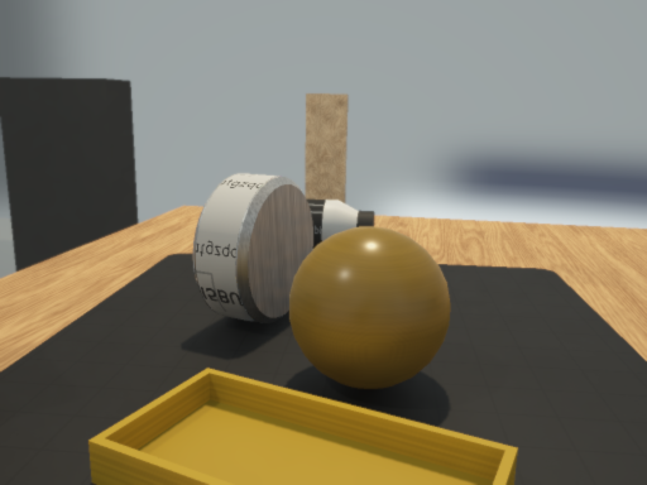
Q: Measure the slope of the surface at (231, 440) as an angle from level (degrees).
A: about 0°
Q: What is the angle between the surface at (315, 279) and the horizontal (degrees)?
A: about 62°
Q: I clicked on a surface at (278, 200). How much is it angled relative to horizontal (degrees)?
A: about 90°
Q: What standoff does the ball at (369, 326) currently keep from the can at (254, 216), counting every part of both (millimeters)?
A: about 37 millimetres
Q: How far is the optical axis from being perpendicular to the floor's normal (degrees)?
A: about 13°
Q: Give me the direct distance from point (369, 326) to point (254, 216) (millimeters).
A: about 105 millimetres
